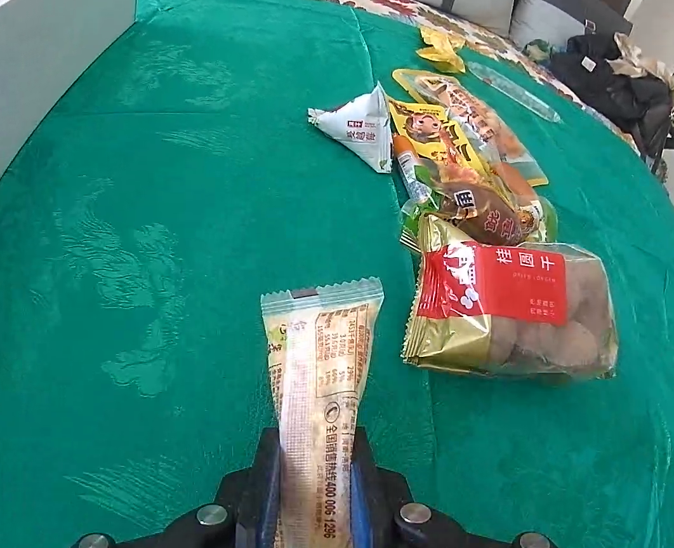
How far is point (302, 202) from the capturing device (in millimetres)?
210

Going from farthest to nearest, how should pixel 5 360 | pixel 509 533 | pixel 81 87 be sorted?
pixel 81 87 → pixel 509 533 → pixel 5 360

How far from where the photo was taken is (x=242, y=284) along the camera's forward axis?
0.171 meters

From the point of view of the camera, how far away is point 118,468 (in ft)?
0.368

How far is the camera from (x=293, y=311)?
5.18 inches

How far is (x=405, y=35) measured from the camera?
45.9 cm

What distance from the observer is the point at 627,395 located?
0.213 m

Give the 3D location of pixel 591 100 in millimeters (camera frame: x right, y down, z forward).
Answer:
(846, -618, 1009)

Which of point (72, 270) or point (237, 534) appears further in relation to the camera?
point (72, 270)

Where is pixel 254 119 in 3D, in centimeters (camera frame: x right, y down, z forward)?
(-5.3, -10.6, 24.5)

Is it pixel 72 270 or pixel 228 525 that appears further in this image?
pixel 72 270

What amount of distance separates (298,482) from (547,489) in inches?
5.68

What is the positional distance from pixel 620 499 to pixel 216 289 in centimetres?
26.5

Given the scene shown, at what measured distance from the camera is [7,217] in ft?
0.503

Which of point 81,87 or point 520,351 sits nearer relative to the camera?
point 520,351

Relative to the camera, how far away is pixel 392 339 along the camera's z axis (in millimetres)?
177

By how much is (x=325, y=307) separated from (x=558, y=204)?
29.1 cm

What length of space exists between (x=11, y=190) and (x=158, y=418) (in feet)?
0.538

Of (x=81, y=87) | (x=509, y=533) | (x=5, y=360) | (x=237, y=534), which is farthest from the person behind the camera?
(x=81, y=87)

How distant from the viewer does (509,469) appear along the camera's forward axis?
0.157 metres

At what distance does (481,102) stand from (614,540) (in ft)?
1.178

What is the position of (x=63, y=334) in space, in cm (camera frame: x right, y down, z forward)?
(-11.4, 2.1, 13.2)

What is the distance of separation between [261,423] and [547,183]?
1.093 feet
